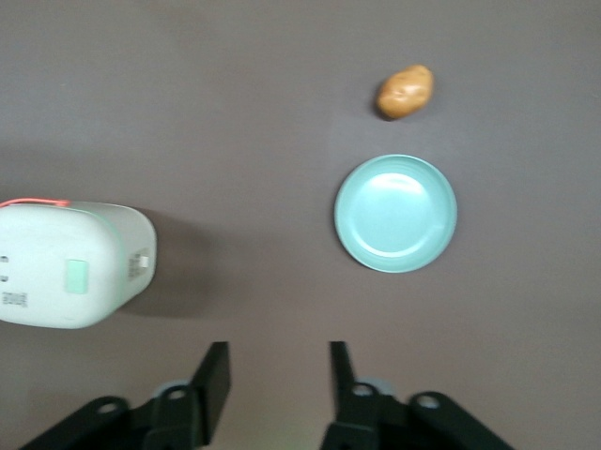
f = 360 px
For my lab report, what is the width of the green plate (cm)? Tell me briefly.
=> Around 20.4 cm across.
Length of the straight line joining the pale green button near [76, 285] and the green plate near [395, 211] (cm)? Tell me briefly.
=> Around 48.5 cm, point to point.
